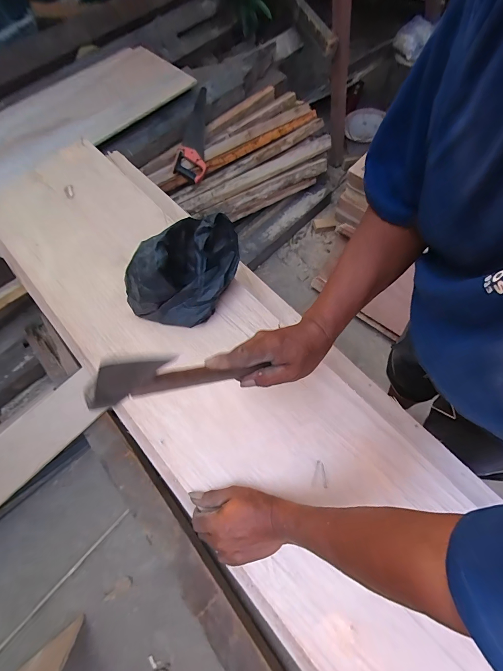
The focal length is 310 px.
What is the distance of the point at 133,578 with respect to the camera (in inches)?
40.78

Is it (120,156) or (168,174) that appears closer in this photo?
(120,156)

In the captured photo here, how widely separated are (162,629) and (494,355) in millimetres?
1283

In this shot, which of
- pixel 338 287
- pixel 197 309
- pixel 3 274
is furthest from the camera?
pixel 3 274

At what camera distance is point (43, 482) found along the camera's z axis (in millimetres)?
1182

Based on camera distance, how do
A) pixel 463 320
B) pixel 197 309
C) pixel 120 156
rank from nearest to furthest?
1. pixel 463 320
2. pixel 197 309
3. pixel 120 156

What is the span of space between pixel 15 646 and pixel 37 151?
1720 millimetres

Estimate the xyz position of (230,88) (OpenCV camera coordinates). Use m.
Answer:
(-0.091, -1.070, 1.339)

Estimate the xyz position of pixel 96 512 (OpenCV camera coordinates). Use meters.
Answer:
(-0.571, 0.651, 1.137)

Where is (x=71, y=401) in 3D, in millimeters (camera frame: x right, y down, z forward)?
(-685, 253, 1175)

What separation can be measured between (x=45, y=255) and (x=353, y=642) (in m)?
0.845

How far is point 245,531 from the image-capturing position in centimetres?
41.5

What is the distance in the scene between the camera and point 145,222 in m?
0.661

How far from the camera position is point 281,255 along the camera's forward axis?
60.42 inches

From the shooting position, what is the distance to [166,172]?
4.100 ft

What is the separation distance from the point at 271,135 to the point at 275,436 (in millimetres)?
1355

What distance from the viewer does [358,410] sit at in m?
0.498

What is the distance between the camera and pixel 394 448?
0.477 meters

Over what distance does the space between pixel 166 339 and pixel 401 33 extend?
184.0 centimetres

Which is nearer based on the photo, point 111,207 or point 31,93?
point 111,207

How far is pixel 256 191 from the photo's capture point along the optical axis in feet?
4.514

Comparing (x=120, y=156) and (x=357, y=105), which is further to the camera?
(x=357, y=105)

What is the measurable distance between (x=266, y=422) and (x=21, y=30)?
2.010m
